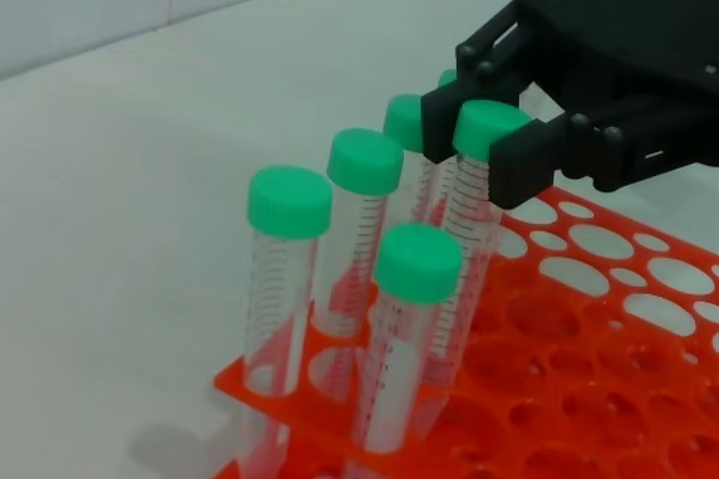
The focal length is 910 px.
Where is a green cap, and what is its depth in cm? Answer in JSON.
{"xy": [290, 199], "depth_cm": 22.2}
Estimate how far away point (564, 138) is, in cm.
24.7
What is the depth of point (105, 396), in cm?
31.5
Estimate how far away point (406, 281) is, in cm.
21.7
